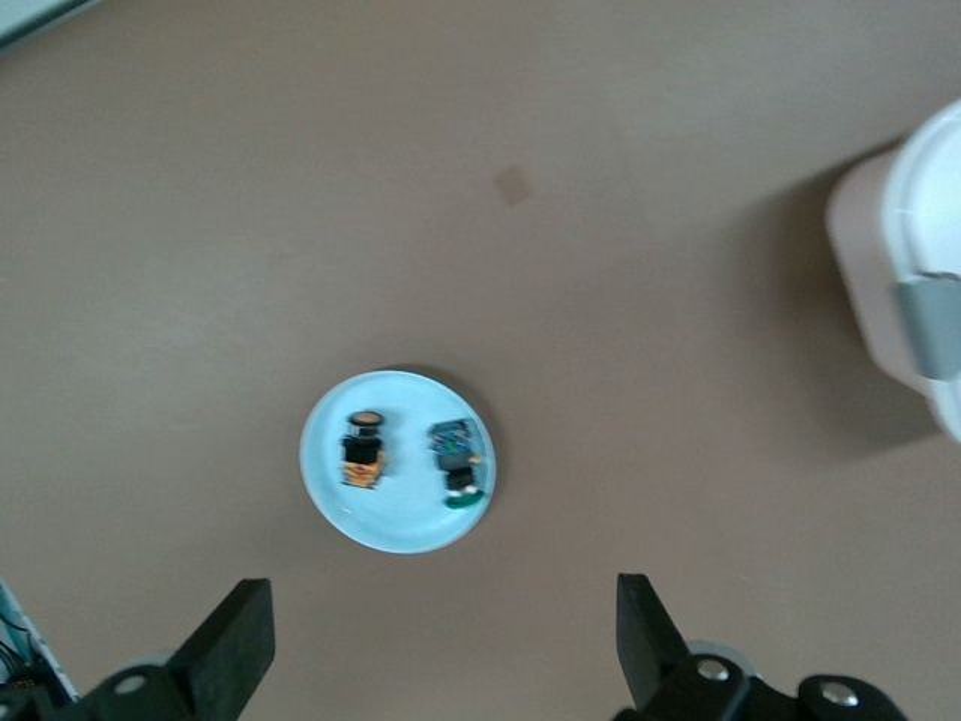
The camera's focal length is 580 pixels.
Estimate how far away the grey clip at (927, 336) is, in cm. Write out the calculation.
Physical span ≈ 6.5 cm
Edge pixels: (927, 274), (927, 377)
Span in the image = 377 − 274 = 103 px
Distance from the camera = focal length × physical span ÷ span in the image = 580 × 6.5 ÷ 103 = 36.6 cm
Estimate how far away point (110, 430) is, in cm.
59.3
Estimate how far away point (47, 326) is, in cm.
57.5
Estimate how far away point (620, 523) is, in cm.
56.3
